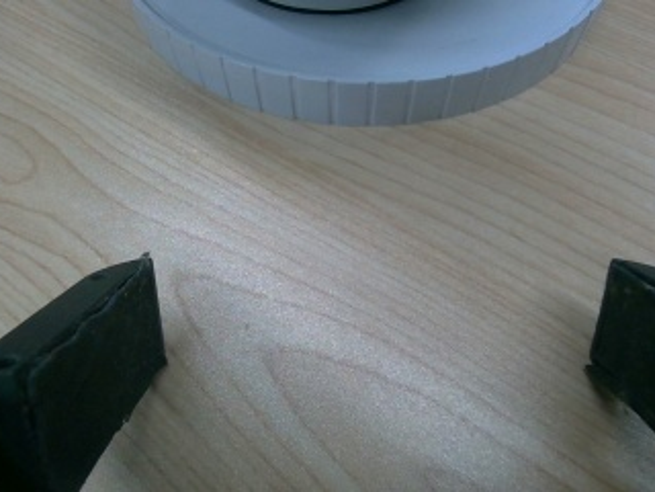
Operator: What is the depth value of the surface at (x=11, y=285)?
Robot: 10 cm
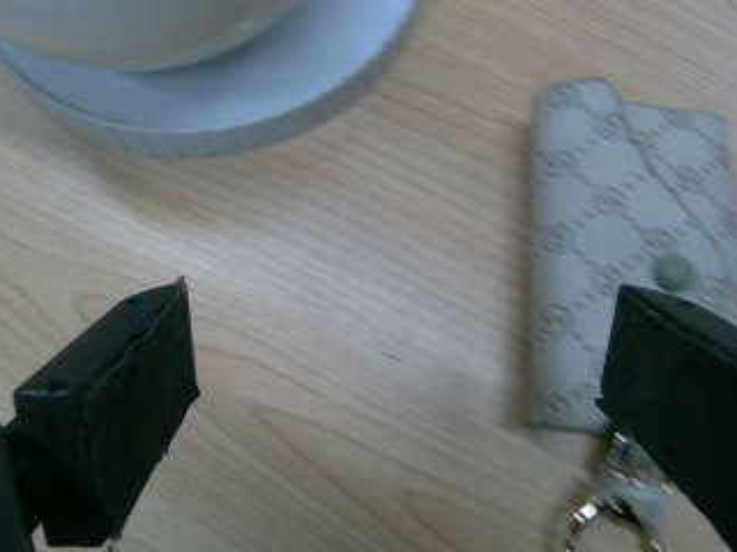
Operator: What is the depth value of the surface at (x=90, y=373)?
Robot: 6 cm
